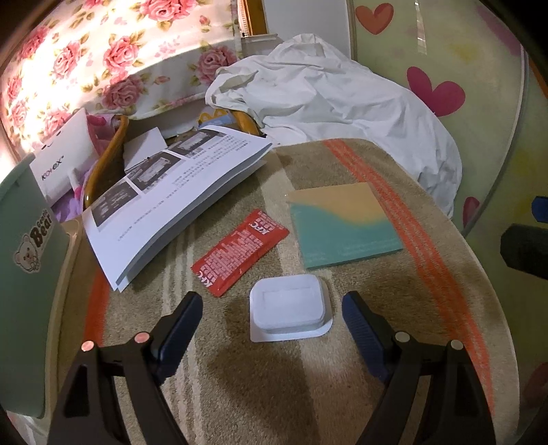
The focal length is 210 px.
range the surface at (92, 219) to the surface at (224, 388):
8.3 in
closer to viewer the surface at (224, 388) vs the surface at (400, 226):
the surface at (224, 388)
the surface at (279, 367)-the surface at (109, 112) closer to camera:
the surface at (279, 367)
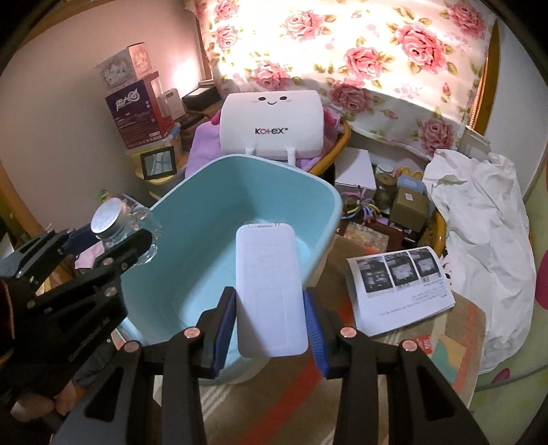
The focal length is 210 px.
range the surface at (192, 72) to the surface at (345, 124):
40.8 in
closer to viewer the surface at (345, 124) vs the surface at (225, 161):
the surface at (225, 161)
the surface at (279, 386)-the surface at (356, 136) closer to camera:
the surface at (279, 386)
